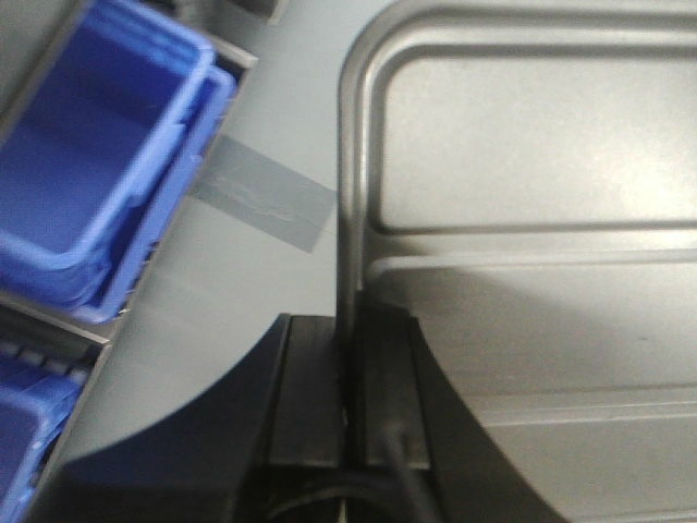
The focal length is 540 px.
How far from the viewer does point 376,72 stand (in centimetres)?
10.6

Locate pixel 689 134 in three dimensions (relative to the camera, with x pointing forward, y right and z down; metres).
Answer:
(0.119, 0.078, -0.023)

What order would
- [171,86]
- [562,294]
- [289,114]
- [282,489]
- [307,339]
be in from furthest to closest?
[289,114] → [171,86] → [562,294] → [307,339] → [282,489]

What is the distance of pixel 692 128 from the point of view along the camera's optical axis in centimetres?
11.8

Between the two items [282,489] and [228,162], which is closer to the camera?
[282,489]

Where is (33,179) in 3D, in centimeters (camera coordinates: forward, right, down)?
(80.1, -44.5, -8.5)

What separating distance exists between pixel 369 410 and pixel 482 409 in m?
0.07

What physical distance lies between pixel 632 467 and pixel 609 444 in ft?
0.05

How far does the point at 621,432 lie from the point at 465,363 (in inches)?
2.31

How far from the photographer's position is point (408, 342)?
0.10 m

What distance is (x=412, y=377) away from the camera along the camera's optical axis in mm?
85

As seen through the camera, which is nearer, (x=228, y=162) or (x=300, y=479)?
(x=300, y=479)

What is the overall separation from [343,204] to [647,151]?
7.1 centimetres

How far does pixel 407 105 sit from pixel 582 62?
38 mm

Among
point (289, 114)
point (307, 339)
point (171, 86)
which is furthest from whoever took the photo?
point (289, 114)

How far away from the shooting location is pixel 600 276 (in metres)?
0.13

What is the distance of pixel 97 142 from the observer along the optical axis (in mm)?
831

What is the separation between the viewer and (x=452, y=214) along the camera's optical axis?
0.389 ft

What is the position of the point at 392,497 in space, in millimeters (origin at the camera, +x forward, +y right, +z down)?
(66, 7, 32)

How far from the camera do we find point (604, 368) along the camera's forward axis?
0.469ft

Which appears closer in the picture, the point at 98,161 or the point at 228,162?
the point at 98,161

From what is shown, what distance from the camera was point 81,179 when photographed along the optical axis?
0.81m
